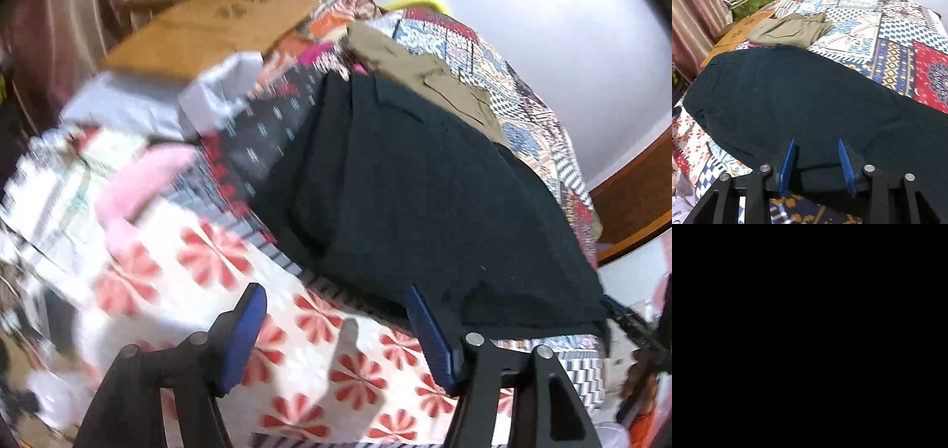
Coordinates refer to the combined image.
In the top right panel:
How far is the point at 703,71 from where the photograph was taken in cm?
29.6

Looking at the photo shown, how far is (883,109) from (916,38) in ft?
0.892

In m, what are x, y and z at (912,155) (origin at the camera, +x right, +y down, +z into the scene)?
(0.117, 0.050, 0.122)

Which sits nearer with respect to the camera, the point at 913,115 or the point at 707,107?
the point at 913,115

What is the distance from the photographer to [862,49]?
0.258m

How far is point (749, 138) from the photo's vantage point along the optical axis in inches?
6.48

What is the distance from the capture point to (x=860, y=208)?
0.097 m

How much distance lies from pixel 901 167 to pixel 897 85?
0.151 metres

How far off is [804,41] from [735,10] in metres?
1.641

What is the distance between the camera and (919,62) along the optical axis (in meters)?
0.211

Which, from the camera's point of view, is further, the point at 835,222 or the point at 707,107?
the point at 707,107

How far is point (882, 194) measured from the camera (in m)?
0.054

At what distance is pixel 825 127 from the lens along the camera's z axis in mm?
156

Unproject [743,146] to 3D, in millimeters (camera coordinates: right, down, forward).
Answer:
(-82, 43, 153)

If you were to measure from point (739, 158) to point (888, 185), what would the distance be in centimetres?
15.0

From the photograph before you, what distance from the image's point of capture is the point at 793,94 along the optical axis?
0.631 ft

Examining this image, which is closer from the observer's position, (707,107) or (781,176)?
(781,176)
